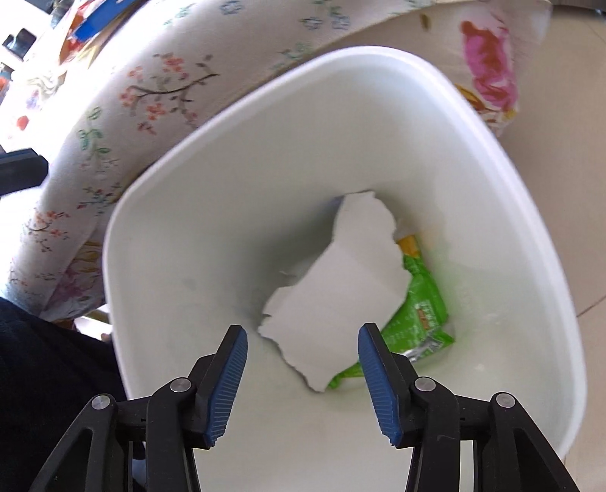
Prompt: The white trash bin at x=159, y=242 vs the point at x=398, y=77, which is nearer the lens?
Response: The point at x=398, y=77

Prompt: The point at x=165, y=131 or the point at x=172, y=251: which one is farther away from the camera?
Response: The point at x=172, y=251

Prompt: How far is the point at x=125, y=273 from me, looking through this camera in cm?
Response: 14.5 cm

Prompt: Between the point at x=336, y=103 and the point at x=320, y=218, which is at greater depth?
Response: The point at x=320, y=218

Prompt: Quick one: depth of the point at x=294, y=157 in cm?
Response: 13.2 cm

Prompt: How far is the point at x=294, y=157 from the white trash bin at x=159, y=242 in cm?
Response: 10.9 cm

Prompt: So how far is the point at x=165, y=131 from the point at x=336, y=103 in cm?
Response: 8.7 cm

